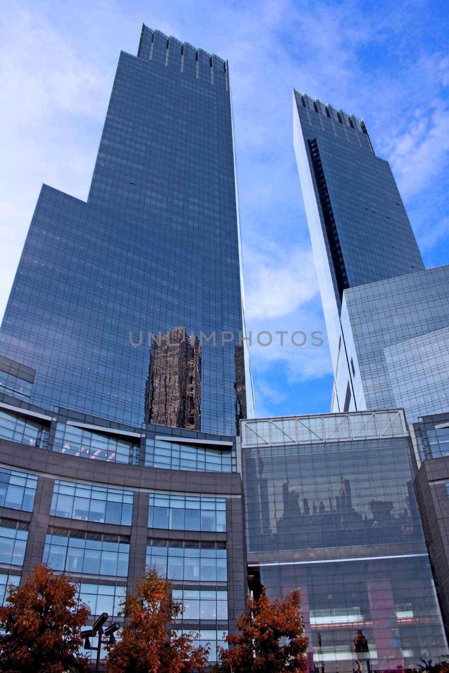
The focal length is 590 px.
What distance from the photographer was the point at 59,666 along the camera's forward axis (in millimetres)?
31469

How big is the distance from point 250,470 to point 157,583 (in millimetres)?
28805

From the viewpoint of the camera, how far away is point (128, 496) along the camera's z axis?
59.6 meters

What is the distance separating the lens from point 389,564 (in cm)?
5756

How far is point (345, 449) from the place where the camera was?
66.1 m

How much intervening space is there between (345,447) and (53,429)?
1291 inches

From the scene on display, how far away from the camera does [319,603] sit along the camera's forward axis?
5606 cm

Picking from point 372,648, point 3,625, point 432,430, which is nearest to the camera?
point 3,625

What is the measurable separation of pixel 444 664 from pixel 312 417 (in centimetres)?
3036

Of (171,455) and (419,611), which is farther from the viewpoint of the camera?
(171,455)

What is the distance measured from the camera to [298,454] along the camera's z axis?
66.0m

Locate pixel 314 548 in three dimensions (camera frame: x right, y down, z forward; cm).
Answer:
(901, 2134, 5928)

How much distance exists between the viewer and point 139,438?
67625 mm

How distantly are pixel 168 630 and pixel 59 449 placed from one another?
30356 millimetres

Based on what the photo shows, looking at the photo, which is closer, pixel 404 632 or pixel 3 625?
pixel 3 625

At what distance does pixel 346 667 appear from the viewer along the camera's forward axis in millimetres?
52500

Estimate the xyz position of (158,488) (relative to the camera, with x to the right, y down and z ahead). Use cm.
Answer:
(-670, 1553, 6019)

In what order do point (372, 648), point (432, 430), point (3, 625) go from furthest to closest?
point (432, 430) > point (372, 648) > point (3, 625)

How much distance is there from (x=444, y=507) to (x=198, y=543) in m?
24.2

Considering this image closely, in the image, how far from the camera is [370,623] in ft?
179

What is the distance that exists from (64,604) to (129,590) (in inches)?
835

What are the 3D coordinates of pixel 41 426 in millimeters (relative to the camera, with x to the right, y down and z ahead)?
(-20769, 10218, 66750)

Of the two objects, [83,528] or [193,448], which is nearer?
[83,528]
